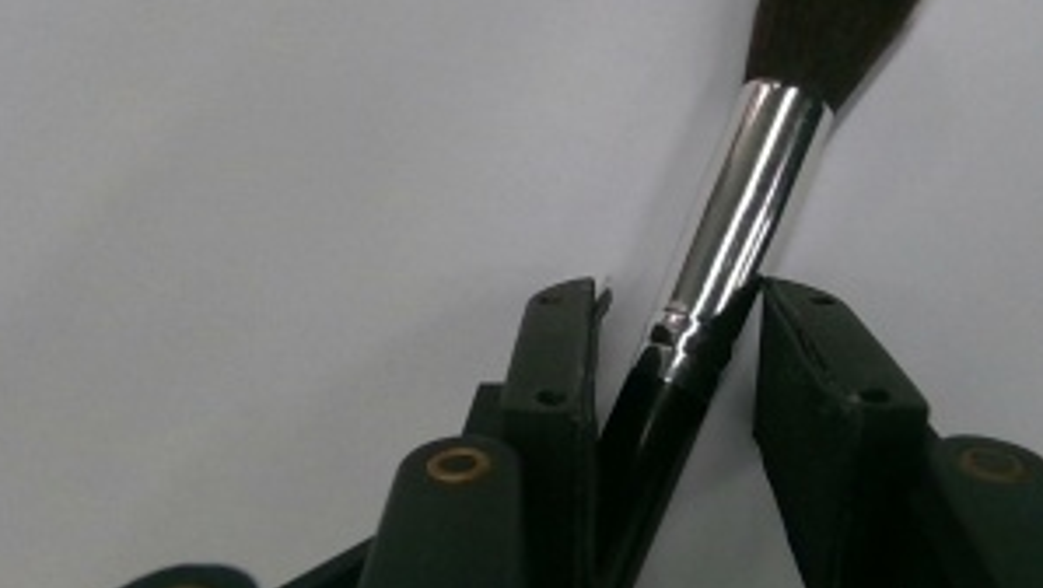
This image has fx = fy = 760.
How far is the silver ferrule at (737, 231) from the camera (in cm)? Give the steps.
Physical size ~ 4.0 cm
Edge pixels: (679, 383), (793, 89)
Size in pixels = sqrt((793 - 679)**2 + (383 - 89)**2) = 315 px
Depth = focal length * physical size / size in pixels = 760 * 4.0 / 315 = 9.7 cm
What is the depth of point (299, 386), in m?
0.11
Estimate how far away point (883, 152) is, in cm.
11.6
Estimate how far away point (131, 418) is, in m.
0.11
